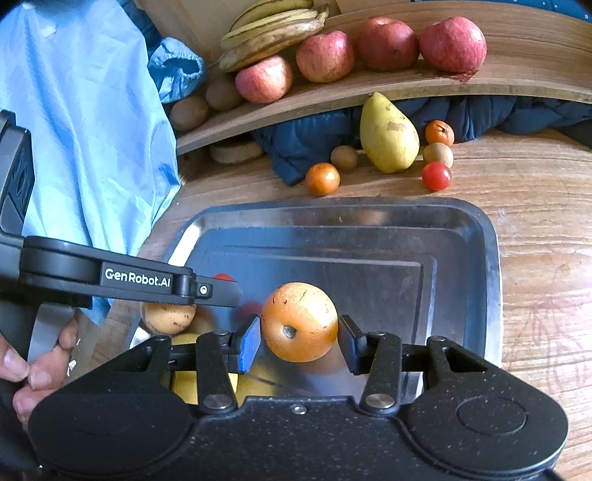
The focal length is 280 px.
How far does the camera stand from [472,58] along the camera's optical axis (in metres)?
0.164

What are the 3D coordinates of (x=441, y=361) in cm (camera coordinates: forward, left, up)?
(7.2, -4.3, -3.2)

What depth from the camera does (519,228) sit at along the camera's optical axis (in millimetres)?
158

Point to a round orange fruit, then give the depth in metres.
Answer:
(300, 322), 0.130 metres

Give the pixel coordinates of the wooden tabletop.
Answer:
(537,207)

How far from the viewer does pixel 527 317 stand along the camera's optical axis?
125 mm

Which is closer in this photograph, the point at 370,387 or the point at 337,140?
the point at 370,387

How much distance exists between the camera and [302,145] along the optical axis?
0.276m

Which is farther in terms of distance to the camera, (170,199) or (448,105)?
(170,199)

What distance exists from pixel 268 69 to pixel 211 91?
106 mm

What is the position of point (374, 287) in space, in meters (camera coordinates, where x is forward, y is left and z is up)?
(0.183, -0.051, -0.021)

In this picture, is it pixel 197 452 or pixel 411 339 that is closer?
pixel 197 452

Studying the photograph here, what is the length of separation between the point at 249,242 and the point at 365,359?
184 millimetres

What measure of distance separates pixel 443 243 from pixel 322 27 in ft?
0.839

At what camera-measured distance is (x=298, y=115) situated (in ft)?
0.857

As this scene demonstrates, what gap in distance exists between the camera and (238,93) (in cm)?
30.4

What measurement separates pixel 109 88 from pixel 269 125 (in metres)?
0.241

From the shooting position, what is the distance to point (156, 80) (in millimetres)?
295

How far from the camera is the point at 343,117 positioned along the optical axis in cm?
25.1

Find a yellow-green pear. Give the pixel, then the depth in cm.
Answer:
[389,135], 20.4 cm
